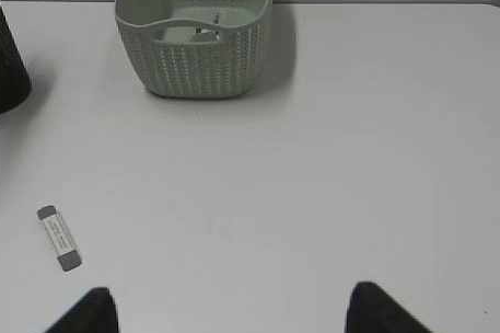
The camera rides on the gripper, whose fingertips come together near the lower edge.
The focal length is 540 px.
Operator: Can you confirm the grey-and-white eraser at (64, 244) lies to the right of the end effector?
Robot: no
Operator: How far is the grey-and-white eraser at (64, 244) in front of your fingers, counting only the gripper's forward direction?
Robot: 284 mm
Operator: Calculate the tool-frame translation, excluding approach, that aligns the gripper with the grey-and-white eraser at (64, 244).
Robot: left: 131 mm, then down: 126 mm
